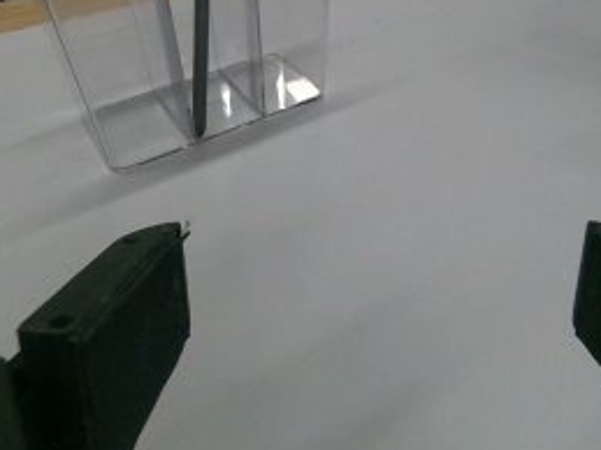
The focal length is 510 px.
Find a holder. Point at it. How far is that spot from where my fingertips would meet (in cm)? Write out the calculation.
Where the fingertips would meet: pixel (373, 253), depth ≈ 11.4 cm
Holder: pixel (186, 17), depth ≈ 21.5 cm
Forward = object depth − fingertip depth = 21.5 − 11.4 = 10.1 cm
Right of the fingertips ≈ -7.1 cm
Down from the fingertips ≈ -9.4 cm
Straight-line distance = √(forward² + right² + down²) = √(10.1² + (-7.1)² + (-9.4)²) = 15.5 cm
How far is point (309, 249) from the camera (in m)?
0.223
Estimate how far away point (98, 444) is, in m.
0.066
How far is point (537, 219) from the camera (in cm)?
24.1
